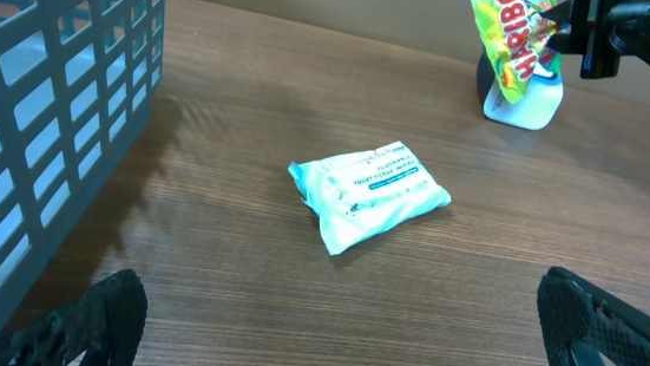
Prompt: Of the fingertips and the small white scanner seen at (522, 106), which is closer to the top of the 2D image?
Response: The small white scanner seen at (522, 106) is closer to the top edge than the fingertips.

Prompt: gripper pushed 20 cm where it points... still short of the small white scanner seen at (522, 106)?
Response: yep

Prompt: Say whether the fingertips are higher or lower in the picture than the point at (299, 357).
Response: The fingertips are higher in the picture.

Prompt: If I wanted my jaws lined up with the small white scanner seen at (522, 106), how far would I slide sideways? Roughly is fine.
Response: That's 22 cm right.

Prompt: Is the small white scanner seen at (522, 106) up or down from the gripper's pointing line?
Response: The gripper should go down.

